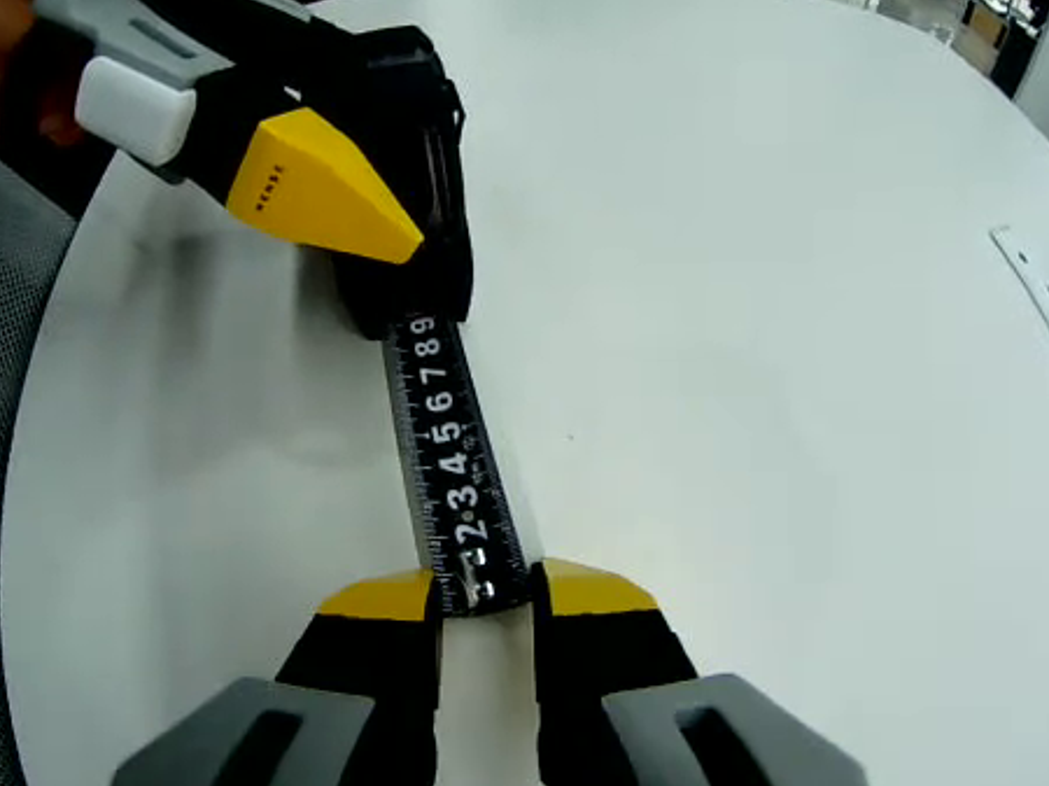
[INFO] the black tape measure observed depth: 12 cm
